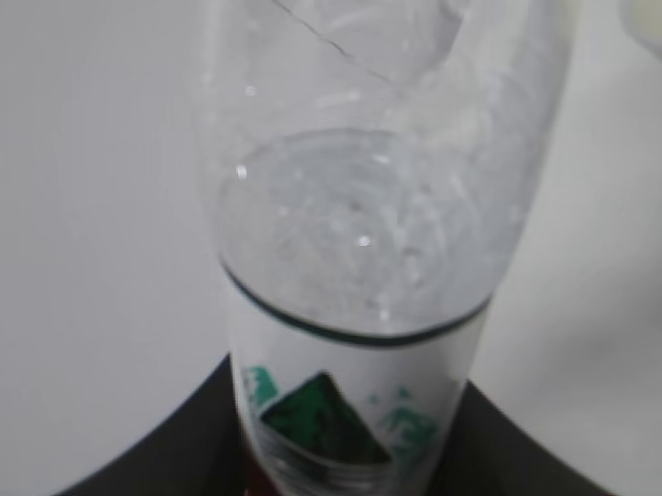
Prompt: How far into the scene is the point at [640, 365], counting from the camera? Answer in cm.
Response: 18.4 cm

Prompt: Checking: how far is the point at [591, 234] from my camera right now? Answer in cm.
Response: 23.5 cm

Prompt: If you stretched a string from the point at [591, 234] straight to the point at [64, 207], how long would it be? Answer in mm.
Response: 297 mm

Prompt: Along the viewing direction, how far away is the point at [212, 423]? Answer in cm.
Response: 8.3 cm

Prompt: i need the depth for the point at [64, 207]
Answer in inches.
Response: 12.5 in

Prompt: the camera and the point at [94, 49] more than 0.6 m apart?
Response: Nope

